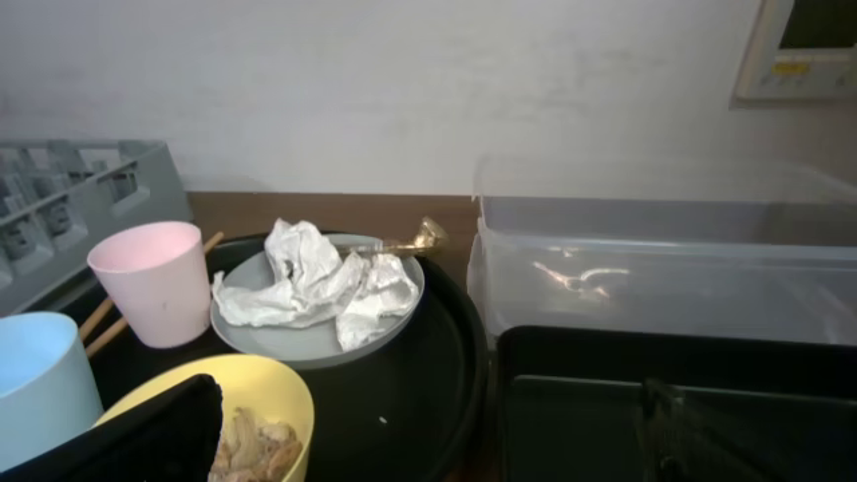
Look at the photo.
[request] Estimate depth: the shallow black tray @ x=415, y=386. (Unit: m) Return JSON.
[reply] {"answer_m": 0.314}
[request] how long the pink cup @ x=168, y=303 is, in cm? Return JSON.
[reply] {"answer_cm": 9.9}
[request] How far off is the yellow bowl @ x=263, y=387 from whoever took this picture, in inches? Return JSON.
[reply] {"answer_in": 10.5}
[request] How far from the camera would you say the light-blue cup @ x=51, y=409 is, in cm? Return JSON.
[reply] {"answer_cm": 22.3}
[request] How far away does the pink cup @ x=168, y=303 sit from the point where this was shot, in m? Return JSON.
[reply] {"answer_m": 0.325}
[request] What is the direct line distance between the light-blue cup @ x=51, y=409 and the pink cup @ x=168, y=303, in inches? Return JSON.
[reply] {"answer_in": 4.3}
